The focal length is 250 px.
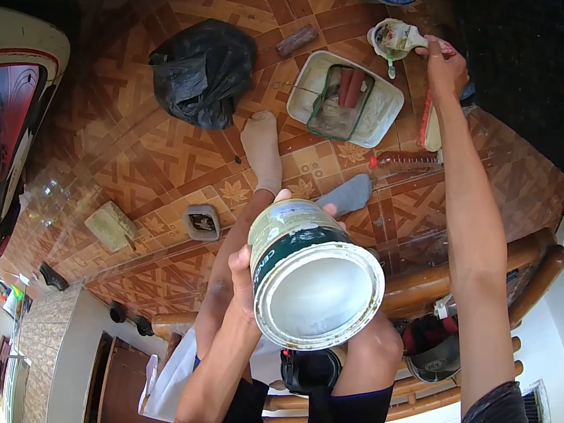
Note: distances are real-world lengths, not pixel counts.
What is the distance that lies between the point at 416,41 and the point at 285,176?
0.534m

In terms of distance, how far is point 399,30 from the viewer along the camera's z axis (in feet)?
1.231

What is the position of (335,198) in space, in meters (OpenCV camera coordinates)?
(0.157, -0.040, 0.736)

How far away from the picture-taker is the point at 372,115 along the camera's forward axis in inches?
24.82

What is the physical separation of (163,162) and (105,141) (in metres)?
0.232

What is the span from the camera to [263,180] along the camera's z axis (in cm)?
69.6

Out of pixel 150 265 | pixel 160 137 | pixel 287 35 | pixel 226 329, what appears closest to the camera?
pixel 226 329

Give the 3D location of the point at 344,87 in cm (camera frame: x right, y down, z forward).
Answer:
(14.5, -30.3, 55.2)

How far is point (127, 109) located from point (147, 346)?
5.234ft

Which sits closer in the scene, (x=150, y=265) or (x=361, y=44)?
(x=361, y=44)

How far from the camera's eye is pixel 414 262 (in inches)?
39.69

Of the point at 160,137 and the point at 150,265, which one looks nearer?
the point at 160,137

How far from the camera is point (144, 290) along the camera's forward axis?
46.36 inches

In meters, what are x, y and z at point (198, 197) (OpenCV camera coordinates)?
(-0.285, -0.049, 0.834)

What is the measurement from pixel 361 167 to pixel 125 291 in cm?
136.0

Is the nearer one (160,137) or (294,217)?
(294,217)

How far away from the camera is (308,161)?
74.2cm

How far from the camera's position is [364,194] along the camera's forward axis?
745 mm

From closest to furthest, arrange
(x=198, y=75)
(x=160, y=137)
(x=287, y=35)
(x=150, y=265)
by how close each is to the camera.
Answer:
(x=198, y=75)
(x=287, y=35)
(x=160, y=137)
(x=150, y=265)

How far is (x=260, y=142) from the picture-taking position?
65.3cm

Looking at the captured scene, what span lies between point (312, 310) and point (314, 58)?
556 millimetres

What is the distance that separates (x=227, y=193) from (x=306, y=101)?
390 mm

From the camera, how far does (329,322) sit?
0.793 ft
